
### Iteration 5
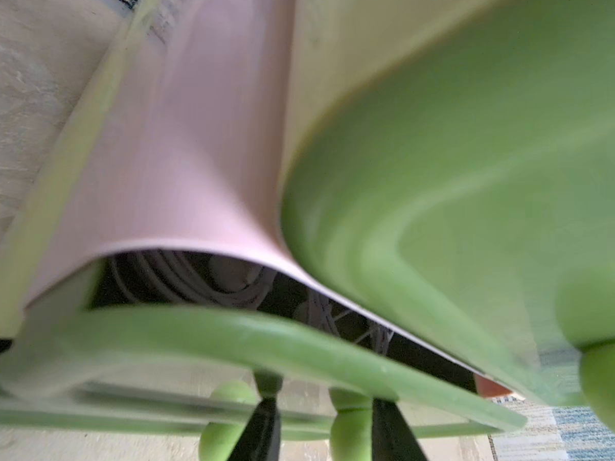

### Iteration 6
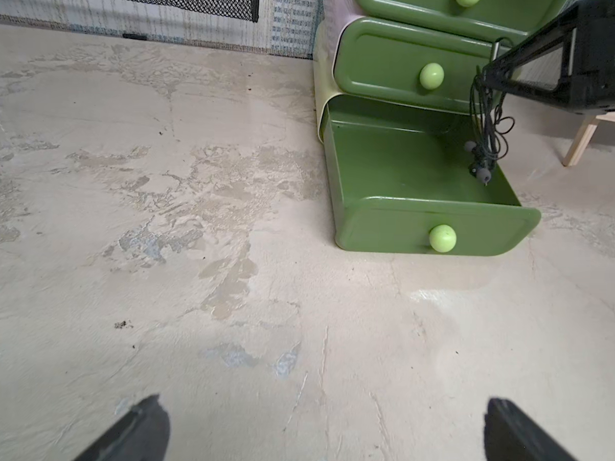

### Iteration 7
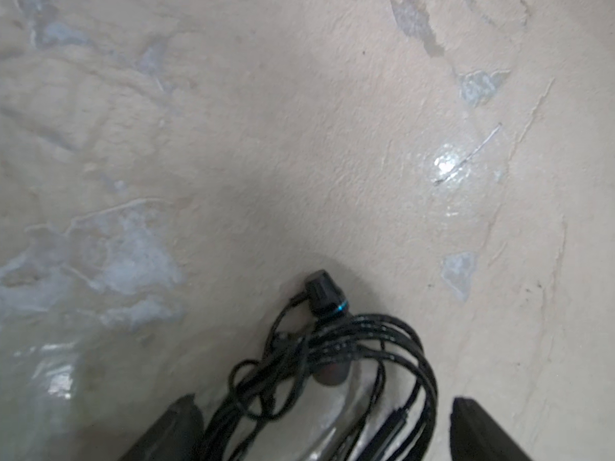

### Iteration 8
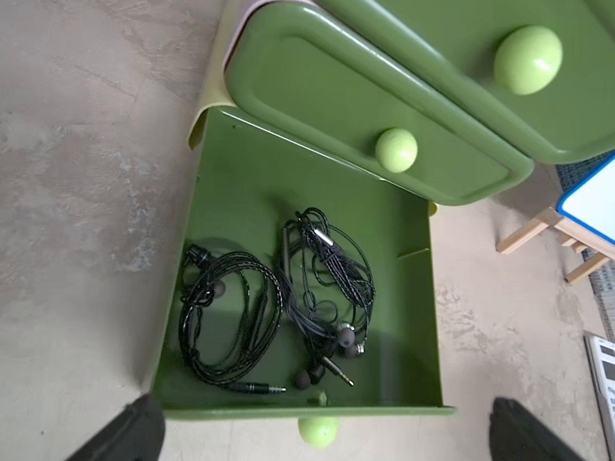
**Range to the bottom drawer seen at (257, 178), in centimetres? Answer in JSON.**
{"result_cm": 26.7}

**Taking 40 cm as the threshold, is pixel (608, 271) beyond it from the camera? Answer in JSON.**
{"result": true}

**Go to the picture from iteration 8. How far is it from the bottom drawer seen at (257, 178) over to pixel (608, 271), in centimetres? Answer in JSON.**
{"result_cm": 68.6}

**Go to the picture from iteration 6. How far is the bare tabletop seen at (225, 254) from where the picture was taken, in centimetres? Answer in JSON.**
{"result_cm": 30.8}

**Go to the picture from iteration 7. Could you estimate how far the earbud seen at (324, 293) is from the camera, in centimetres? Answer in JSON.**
{"result_cm": 10.0}

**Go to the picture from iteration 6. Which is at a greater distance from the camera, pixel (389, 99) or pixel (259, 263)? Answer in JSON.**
{"result": "pixel (389, 99)"}

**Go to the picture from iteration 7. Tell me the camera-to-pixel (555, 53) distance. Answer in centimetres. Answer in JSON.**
{"result_cm": 14.3}

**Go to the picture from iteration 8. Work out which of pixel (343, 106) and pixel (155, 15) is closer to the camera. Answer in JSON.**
{"result": "pixel (343, 106)"}

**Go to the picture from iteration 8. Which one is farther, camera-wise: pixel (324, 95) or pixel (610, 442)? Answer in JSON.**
{"result": "pixel (610, 442)"}

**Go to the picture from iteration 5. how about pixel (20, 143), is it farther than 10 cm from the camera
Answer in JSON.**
{"result": true}

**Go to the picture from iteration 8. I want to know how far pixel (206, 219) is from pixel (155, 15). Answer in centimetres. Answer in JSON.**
{"result_cm": 16.5}

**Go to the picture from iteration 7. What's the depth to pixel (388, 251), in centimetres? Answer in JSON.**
{"result_cm": 11.7}

